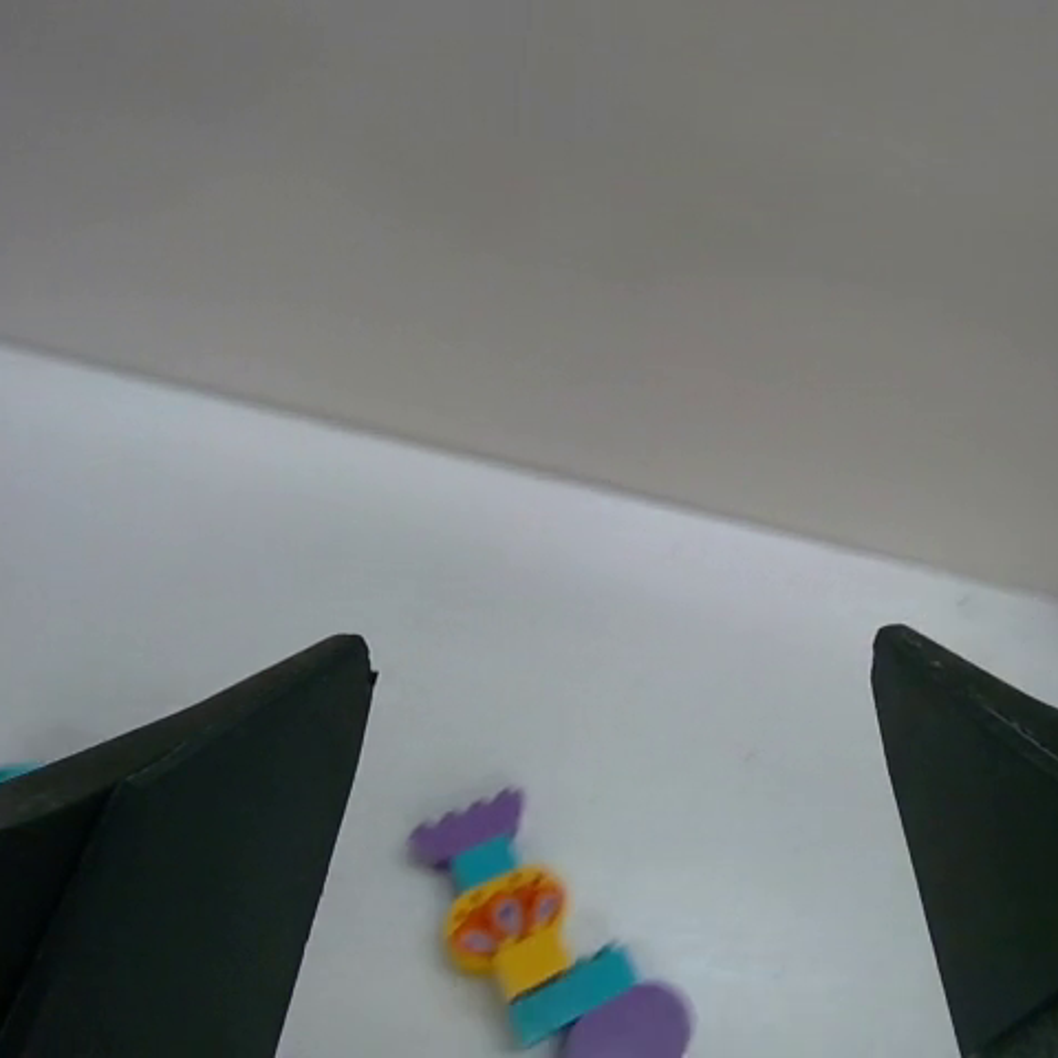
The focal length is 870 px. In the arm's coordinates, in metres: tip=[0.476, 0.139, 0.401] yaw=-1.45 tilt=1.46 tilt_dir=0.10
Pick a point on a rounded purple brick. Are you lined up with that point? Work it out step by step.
Rounded purple brick: at (642, 1023)
Where the gripper would land, going straight down: (503, 945)
Error right in the picture ≈ 0.070 m
Error up in the picture ≈ -0.031 m
Picture right, in the arm's axes = (cos(yaw), sin(yaw)) = (cos(-1.45), sin(-1.45)) = (0.121, -0.993)
Picture up, in the arm's axes = (-sin(yaw), cos(yaw)) = (0.993, 0.121)
Move = error right × picture right + error up × picture up = 0.070 × (0.121, -0.993) + (-0.031) × (0.993, 0.121) = (-0.022, -0.073) m
New position = tip + move = (0.476, 0.139) + (-0.022, -0.073) = (0.454, 0.066) m
Distance to move = √((-0.022)² + (-0.073)²) = 0.076 m
Lined up (within 0.02 m)? 0.076 ≥ 0.02, so no
